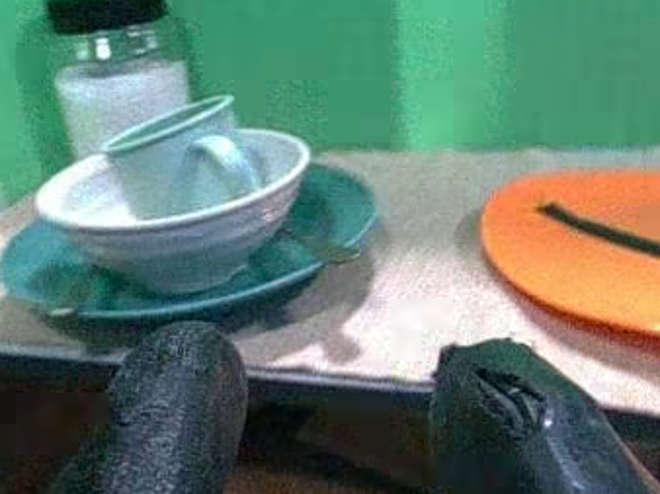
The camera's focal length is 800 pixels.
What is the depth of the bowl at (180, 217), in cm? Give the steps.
Real span: about 12.1 cm
Endpoints: (69, 236), (294, 198)
Span in pixels = sqrt((294 - 69)^2 + (236 - 198)^2) = 228 px
Distance from the camera = focal length * real span / span in pixels = 800 * 12.1 / 228 = 42.5 cm
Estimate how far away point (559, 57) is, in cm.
58.3
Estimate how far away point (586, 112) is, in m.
0.59
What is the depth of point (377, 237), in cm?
51.0
